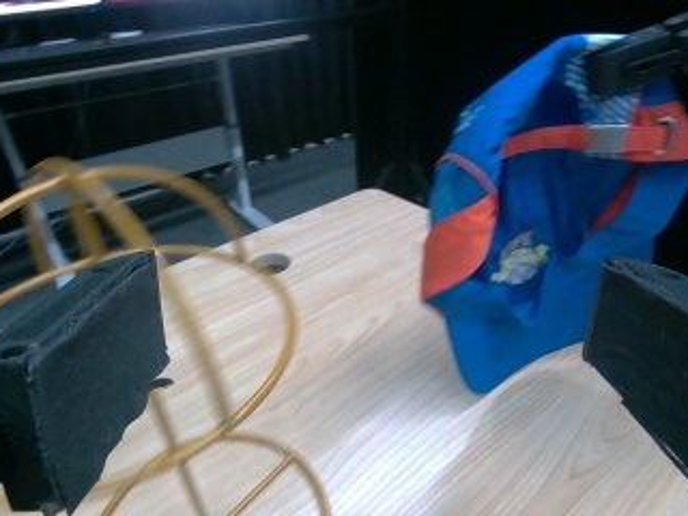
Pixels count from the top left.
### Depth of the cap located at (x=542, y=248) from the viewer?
~35.3 centimetres

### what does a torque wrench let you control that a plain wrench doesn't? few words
How tightly a fastener is turned

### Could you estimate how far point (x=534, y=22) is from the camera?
~122.0 centimetres

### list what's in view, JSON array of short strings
["blue and orange cap", "yellowish wire-like loops", "light wood-grain tabletop", "black gripper jaws", "another table in the background", "dark curtain"]

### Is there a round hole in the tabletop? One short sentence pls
Yes, there's a round hole in the wooden tabletop.

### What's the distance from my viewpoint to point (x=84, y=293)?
~7.5 centimetres

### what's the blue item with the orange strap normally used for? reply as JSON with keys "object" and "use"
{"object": "cap", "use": "worn on the head, e.g. to shade the face from the sun"}

